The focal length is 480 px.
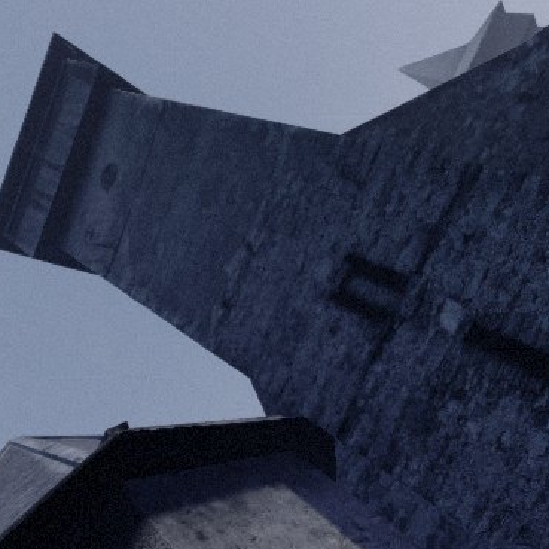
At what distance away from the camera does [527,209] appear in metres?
4.76

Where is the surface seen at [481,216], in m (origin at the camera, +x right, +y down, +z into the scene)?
(2.12, -0.57, 5.00)

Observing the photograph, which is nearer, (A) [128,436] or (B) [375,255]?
(A) [128,436]

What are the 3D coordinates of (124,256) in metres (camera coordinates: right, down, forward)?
(-2.64, -0.27, 8.43)

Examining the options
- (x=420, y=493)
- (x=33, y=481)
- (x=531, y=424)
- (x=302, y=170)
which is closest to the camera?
(x=531, y=424)

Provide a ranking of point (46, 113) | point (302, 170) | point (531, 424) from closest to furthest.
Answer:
point (531, 424), point (302, 170), point (46, 113)

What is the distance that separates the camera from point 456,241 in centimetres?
510

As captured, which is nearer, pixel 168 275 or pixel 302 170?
pixel 302 170

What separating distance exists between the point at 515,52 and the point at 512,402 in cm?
569

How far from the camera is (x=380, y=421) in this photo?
5132 millimetres

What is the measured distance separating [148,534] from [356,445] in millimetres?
2495

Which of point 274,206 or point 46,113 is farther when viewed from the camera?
point 46,113

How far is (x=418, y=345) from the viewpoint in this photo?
16.6 feet

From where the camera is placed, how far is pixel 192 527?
13.1 ft

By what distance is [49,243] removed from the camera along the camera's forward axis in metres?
9.70

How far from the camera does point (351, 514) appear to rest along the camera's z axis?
212 inches

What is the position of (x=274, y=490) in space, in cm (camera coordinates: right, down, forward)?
(0, 248, 520)

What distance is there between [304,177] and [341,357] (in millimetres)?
2434

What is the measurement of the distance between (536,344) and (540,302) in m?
0.40

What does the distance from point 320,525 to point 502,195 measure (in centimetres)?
392

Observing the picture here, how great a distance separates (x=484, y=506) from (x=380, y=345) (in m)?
1.91

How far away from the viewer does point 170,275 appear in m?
7.63

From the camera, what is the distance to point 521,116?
24.2 ft
